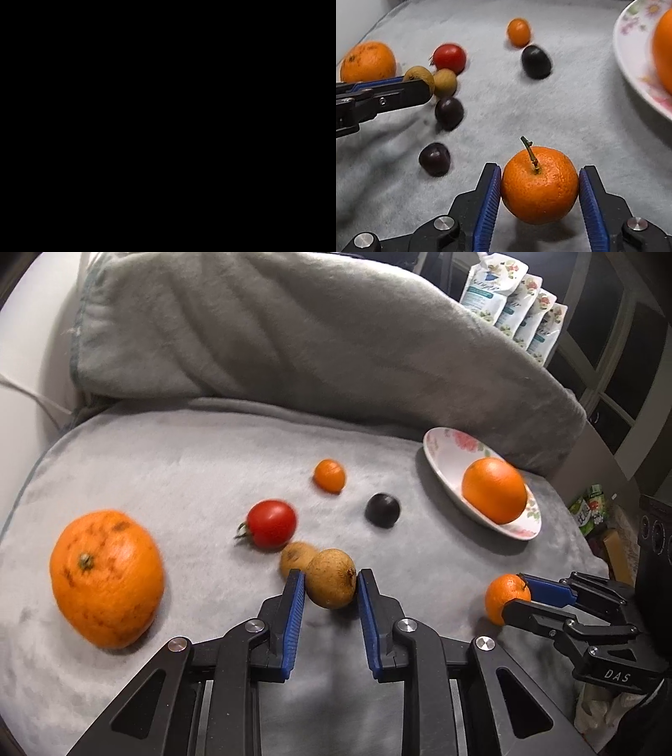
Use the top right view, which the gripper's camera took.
I'd like to know the width of the small stemmed mandarin at (540, 185).
A) 0.051 metres
B) 0.075 metres
C) 0.035 metres
-> C
What distance is the small stemmed mandarin at (540, 185) from the camera at?
A) 0.110 metres
B) 0.165 metres
-> A
